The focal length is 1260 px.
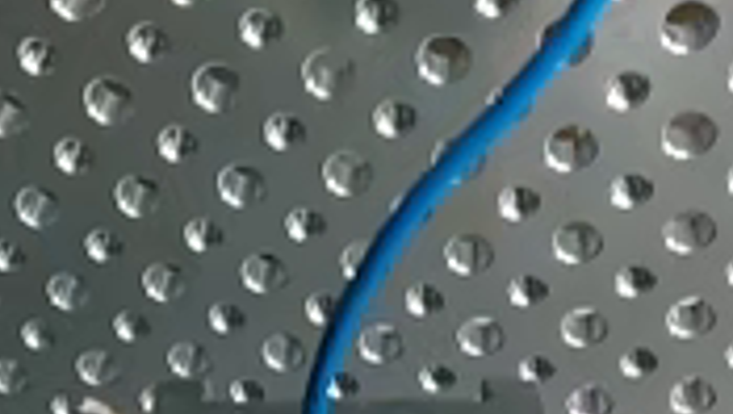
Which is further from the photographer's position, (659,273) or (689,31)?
(659,273)

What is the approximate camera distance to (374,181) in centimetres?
23.4

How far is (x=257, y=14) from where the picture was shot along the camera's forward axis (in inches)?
8.69

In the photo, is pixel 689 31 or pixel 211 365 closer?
pixel 689 31

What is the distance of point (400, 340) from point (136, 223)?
5.8cm

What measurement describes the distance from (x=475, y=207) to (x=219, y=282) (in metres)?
0.053

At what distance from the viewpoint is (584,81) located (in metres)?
0.221

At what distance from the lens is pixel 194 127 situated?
0.757 feet

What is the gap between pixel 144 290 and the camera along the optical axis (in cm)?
25.1

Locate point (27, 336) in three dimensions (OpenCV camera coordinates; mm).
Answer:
(-71, 27, 261)

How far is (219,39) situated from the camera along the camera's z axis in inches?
8.70

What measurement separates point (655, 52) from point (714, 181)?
0.094 feet

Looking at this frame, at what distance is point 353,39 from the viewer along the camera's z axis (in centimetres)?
21.9

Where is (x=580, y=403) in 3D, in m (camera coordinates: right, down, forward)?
(0.045, 0.041, 0.263)

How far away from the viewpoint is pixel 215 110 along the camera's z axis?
0.751 ft

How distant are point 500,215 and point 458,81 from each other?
0.094ft

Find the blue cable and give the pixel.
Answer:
(479,148)
